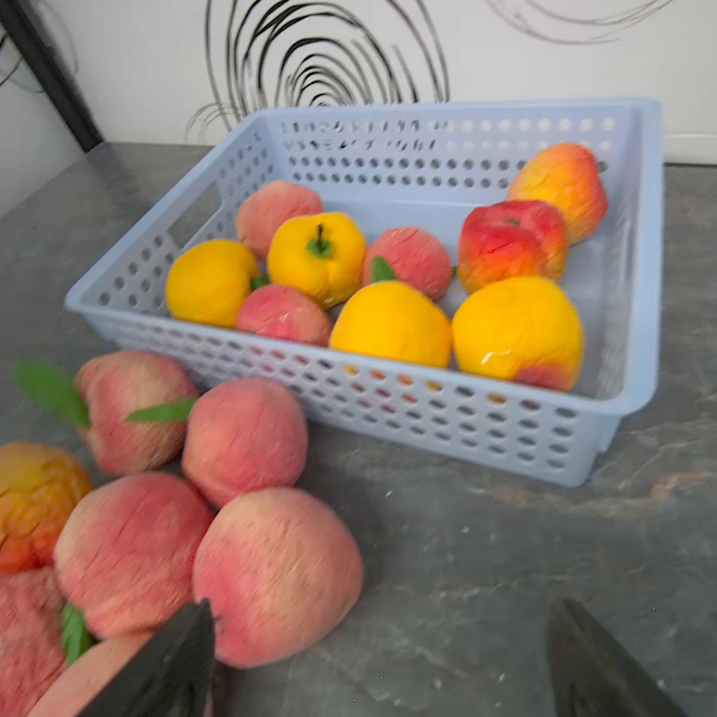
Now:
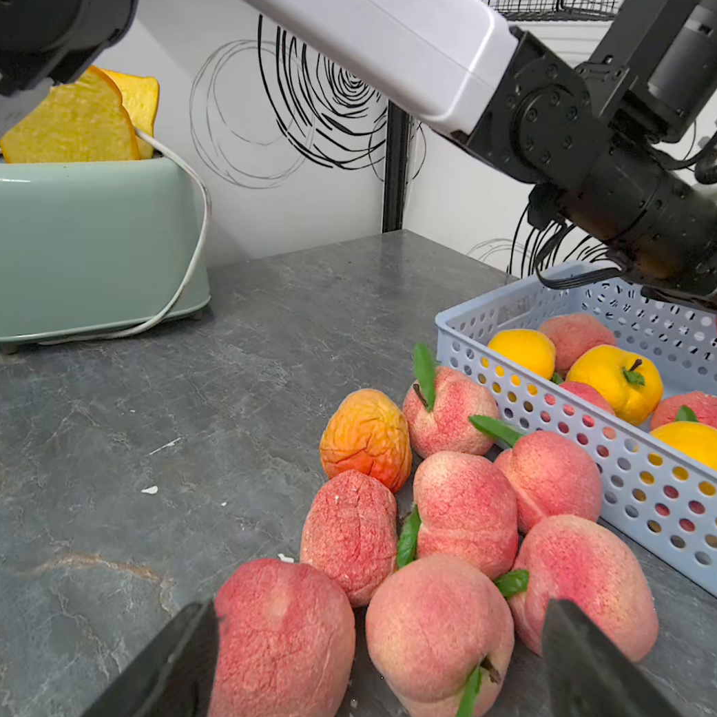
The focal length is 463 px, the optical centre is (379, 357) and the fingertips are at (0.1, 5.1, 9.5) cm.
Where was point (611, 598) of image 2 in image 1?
[267, 602]
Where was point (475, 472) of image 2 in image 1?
[110, 517]
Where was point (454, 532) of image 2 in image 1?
[109, 603]
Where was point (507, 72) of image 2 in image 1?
out of view
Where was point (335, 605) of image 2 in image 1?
out of view
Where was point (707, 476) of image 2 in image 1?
[371, 366]
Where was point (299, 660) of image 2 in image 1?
out of view
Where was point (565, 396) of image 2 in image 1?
[221, 336]
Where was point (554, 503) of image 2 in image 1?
[235, 478]
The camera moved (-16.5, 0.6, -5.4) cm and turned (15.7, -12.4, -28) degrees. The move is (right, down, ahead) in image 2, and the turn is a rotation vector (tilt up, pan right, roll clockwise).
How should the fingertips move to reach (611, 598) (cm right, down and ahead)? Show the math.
Match in image 1: (267, 602)
Lens distortion: small
Without the rotation = (267, 602) rotated by (-15.7, 12.4, 28) degrees = (209, 694)
Parallax in x = 209 - 611 = -402 px
Pixels from centre = 209 - 379 = -170 px
Depth = (focal length · move right - pixels from centre · move ahead) / parallax = (463 · (-16.5) - (-170) · (-5.4)) / (-402) = (-7639.5 - 918) / (-402) = -8557.5 / (-402) = 21.3 cm
Right of the camera ≈ 10.7 cm
Down from the camera ≈ 10.4 cm
Offset = (right, down, depth) - fingertips = (10.7, 10.4, 21.3) - (0.1, 5.1, 9.5) = (10.6, 5.3, 11.8) cm
Would the fingertips close on that exact spot? no
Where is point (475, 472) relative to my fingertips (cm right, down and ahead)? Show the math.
Match in image 1: (110, 517)
Lens distortion: small
Without the rotation = (110, 517) rotated by (-15.7, 12.4, 28) degrees = (139, 516)
Parallax in x = 139 - 475 = -336 px
Pixels from centre = 139 - 379 = -240 px
Depth = (focal length · move right - pixels from centre · move ahead) / parallax = (463 · (-16.5) - (-240) · (-5.4)) / (-336) = (-7639.5 - 1296) / (-336) = -8935.5 / (-336) = 26.6 cm
Right of the camera ≈ 5.5 cm
Down from the camera ≈ 6.2 cm
Offset = (right, down, depth) - fingertips = (5.5, 6.2, 26.6) - (0.1, 5.1, 9.5) = (5.4, 1.1, 17.1) cm
Would the fingertips close on that exact spot? no
